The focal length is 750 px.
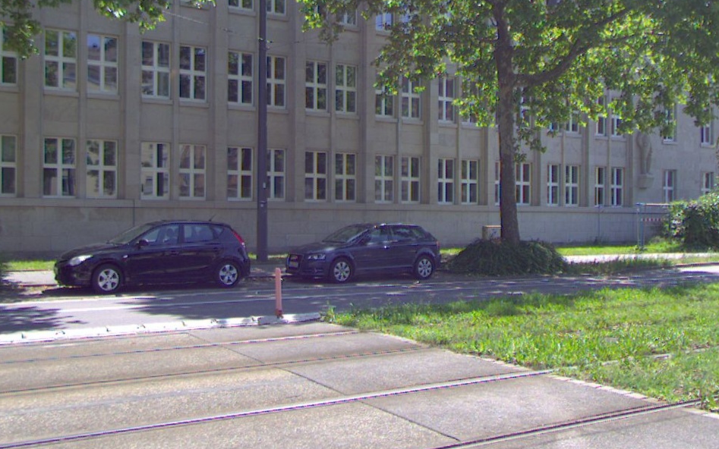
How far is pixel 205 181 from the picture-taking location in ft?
89.7

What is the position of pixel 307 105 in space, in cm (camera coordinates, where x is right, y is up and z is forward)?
(-213, 461, 2987)

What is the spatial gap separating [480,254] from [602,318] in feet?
35.6

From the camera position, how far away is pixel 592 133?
38.7 m

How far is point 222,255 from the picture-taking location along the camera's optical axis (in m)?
16.5

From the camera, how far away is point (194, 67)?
2724 centimetres

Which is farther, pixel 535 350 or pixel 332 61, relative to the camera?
pixel 332 61

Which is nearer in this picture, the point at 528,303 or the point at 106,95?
the point at 528,303

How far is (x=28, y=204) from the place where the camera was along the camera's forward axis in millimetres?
23697

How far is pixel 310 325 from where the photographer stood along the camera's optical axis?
392 inches

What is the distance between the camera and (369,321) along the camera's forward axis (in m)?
10.1

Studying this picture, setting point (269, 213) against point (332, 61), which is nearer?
point (269, 213)

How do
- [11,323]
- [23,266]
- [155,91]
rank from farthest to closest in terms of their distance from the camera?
[155,91], [23,266], [11,323]

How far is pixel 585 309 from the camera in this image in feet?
37.9

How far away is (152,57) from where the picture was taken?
86.6 ft

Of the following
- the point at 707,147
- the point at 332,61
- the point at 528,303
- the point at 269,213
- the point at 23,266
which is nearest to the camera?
the point at 528,303

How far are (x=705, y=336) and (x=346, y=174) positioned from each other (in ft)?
73.8

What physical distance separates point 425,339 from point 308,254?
9.30 meters

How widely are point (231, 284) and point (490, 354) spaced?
9.49 meters

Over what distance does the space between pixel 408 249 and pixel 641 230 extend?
986 inches

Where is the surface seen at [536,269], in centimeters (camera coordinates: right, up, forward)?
(499, -123, 2166)

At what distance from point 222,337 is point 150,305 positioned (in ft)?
13.8

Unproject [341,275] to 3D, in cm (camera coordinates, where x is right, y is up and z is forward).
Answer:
(-47, -118, 1811)
